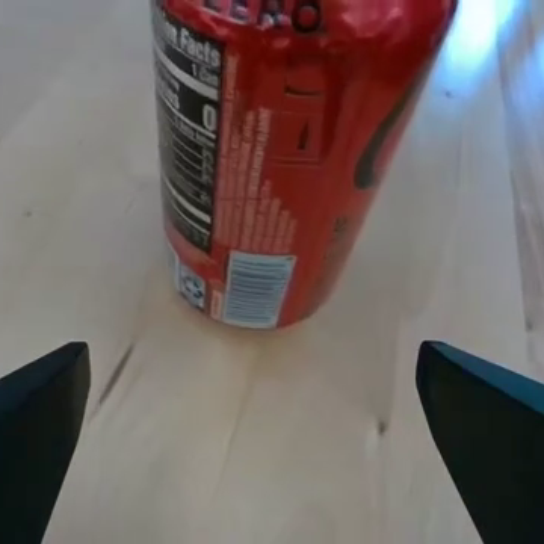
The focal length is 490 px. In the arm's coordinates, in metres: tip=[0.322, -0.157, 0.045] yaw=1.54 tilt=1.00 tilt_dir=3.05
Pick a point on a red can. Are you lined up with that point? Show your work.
Red can: at (292, 74)
Going straight down, the gripper lands at: (218, 443)
Error right in the picture ≈ 0.003 m
Error up in the picture ≈ 0.036 m
Picture right, in the arm's axes = (cos(yaw), sin(yaw)) = (cos(1.54), sin(1.54)) = (0.031, 1.000)
Picture up, in the arm's axes = (-sin(yaw), cos(yaw)) = (-1.000, 0.031)
Move = error right × picture right + error up × picture up = 0.003 × (0.031, 1.000) + 0.036 × (-1.000, 0.031) = (-0.036, 0.004) m
New position = tip + move = (0.322, -0.157) + (-0.036, 0.004) = (0.286, -0.153) m
Length of the move = √((-0.036)² + 0.004²) = 0.036 m
Lined up (within 0.02 m)? 0.036 ≥ 0.02, so no
